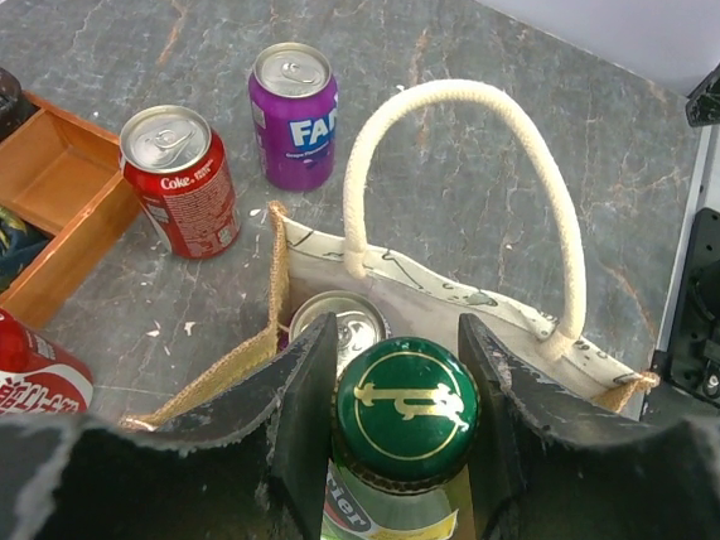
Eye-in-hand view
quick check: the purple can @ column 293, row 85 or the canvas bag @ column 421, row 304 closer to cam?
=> canvas bag
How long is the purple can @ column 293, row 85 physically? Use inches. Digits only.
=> 4.6
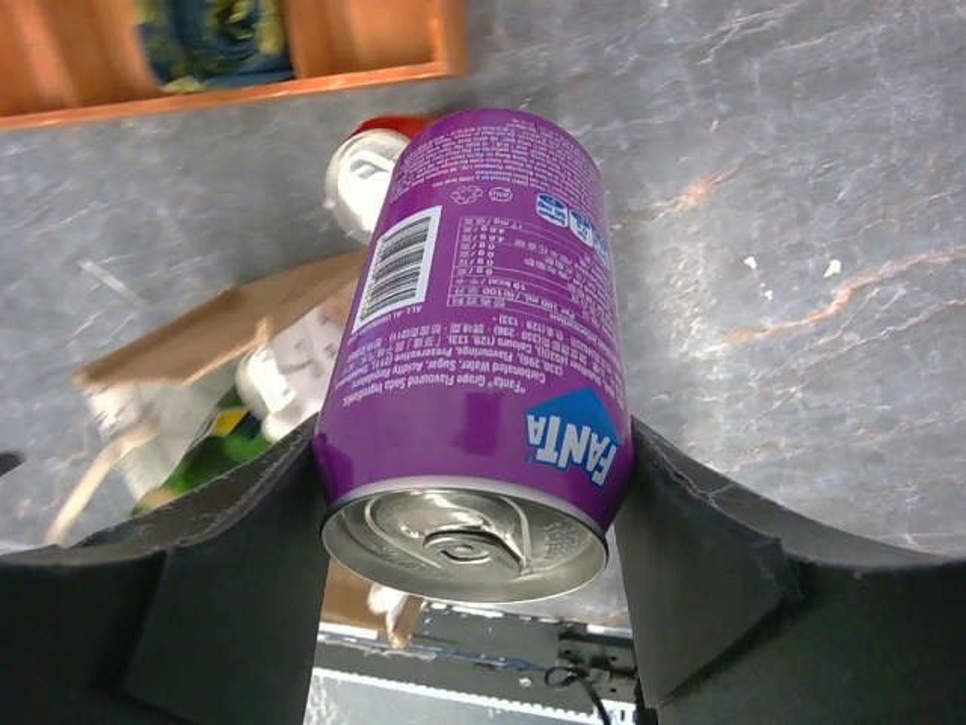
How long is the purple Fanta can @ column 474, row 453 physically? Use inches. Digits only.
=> 4.7
